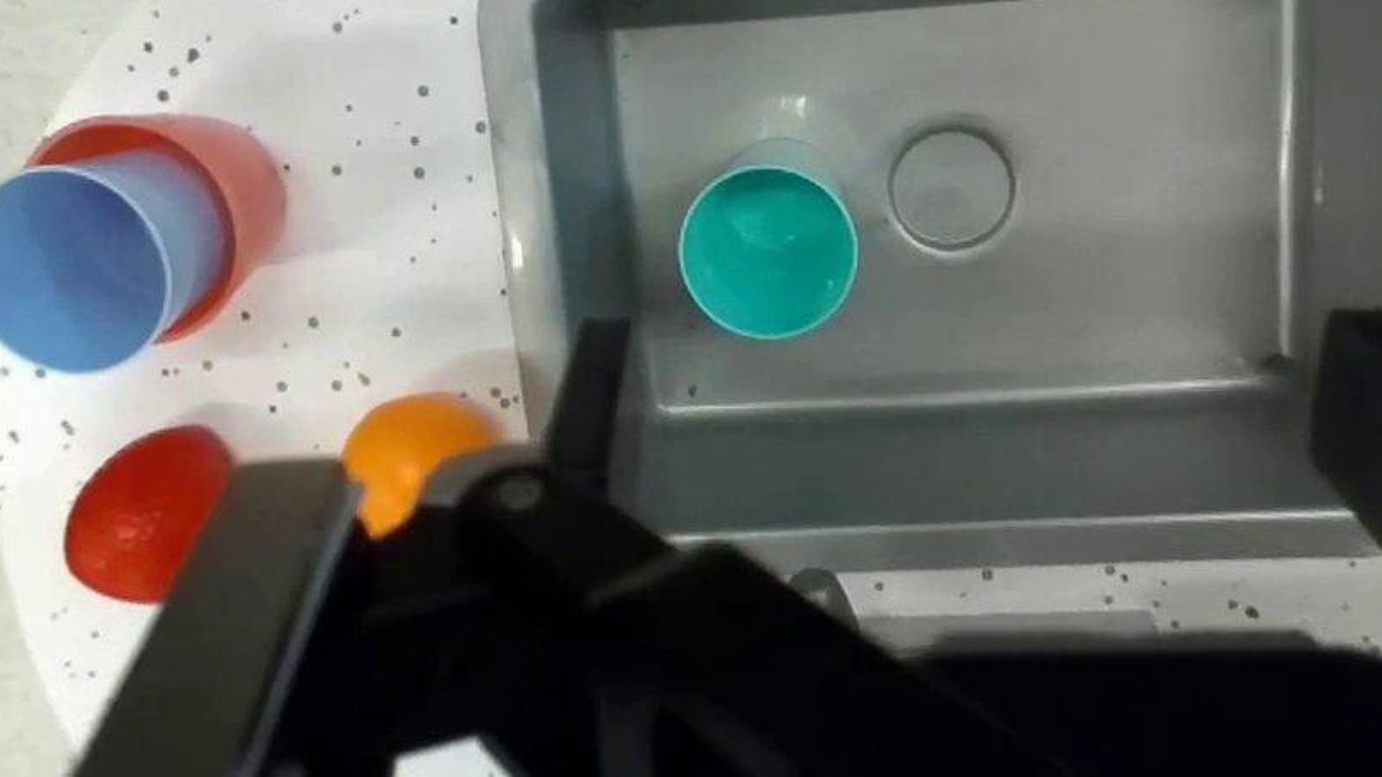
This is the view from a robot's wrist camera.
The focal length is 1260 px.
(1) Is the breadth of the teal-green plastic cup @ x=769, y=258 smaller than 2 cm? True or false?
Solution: false
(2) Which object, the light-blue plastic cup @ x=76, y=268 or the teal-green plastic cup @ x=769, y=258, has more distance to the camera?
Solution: That would be the teal-green plastic cup.
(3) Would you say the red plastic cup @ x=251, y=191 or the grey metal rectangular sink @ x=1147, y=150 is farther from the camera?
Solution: The grey metal rectangular sink sits farther back.
